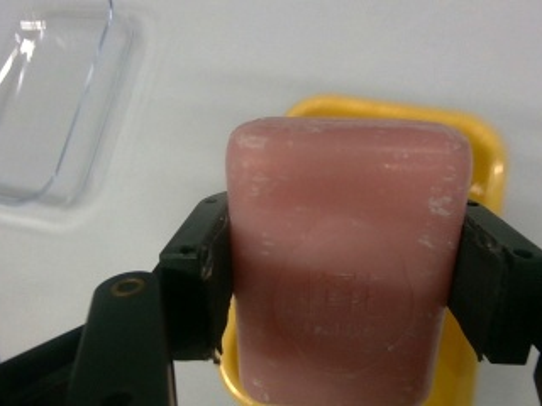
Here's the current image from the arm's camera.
The yellow soap dish at <483, 159> nearer to the lens than the surface at <348, 213>? Write 1 for yes and 0 for no.
0
Estimate the distance between the camera and the surface at <46, 332>. Report lengths in centimetres. Digits only.
20.8
I need the actual distance from the yellow soap dish at <483, 159> to the surface at <304, 137>, not the on-screen one. Report lengths in centimetres. Digits only.
10.3
What's the depth to the surface at <66, 39> (centimetres)? Digits only.
25.5
Using depth, how far is the surface at <46, 332> from the surface at <253, 93> (centimetres)? Digits only.
17.3
Do you think the surface at <397, 254> or the surface at <253, 93> is closer to the camera?
surface at <397, 254>
What distance is there between the surface at <66, 39> and the surface at <397, 254> (centimetres)? Digits only.
27.2
Distance of the surface at <339, 49> from the lens (centimetres)? Digits only.
20.3
